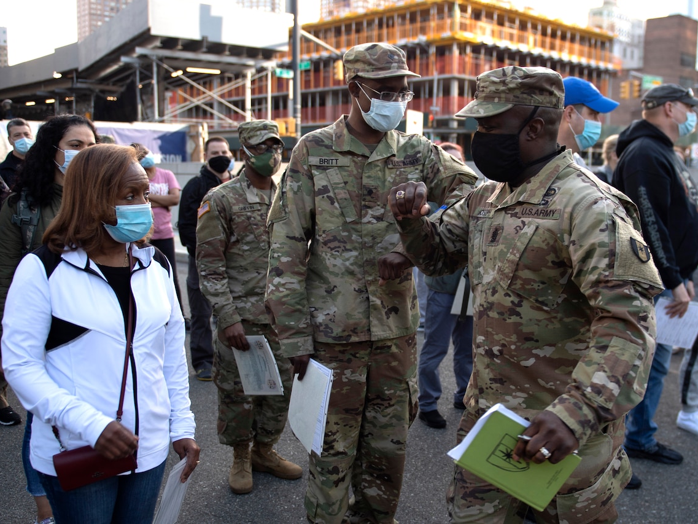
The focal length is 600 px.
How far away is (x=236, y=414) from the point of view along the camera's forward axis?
3.61 m

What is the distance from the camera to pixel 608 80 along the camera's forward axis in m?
55.6

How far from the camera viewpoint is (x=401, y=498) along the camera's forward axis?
3459 mm

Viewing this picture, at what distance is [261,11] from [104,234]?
28497mm

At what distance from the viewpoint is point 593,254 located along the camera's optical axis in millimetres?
1754

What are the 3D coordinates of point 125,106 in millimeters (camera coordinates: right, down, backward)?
(-12115, -8423, -32750)

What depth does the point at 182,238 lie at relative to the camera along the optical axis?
226 inches

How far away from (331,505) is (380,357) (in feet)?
2.25

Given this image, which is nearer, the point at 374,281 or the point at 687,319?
the point at 374,281

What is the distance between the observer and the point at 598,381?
1643 mm

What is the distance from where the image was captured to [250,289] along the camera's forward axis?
370 cm

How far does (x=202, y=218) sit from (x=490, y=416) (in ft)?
8.22

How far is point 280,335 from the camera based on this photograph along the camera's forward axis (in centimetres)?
259

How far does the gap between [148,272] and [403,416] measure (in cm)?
137

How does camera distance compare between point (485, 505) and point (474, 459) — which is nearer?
point (474, 459)

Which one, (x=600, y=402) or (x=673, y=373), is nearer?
(x=600, y=402)

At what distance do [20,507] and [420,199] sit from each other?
2.84 metres

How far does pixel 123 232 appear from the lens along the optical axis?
80.4 inches

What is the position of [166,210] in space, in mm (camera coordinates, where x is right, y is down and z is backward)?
(-2004, -565, -6608)

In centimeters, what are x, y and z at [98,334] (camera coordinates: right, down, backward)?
(-79, 23, -191)

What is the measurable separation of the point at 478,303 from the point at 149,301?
114 cm

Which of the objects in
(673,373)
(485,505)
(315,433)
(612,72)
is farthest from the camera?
(612,72)

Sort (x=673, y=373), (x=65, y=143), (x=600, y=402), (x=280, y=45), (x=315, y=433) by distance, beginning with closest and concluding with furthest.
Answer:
(x=600, y=402), (x=315, y=433), (x=65, y=143), (x=673, y=373), (x=280, y=45)
